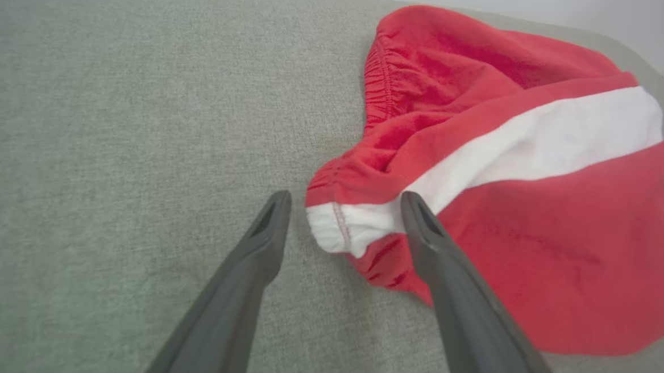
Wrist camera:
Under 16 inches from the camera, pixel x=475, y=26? yes
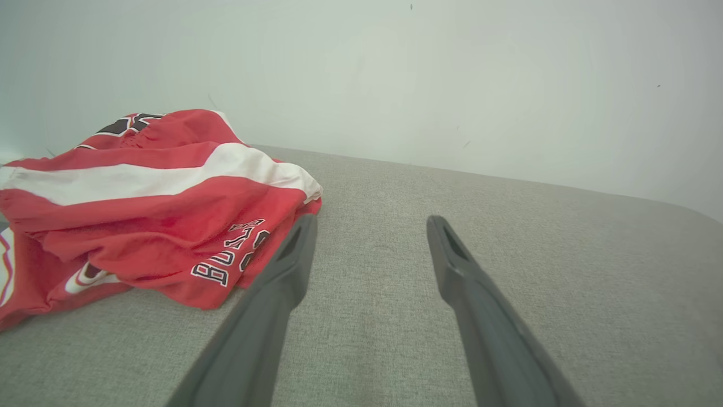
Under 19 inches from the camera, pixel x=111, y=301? yes
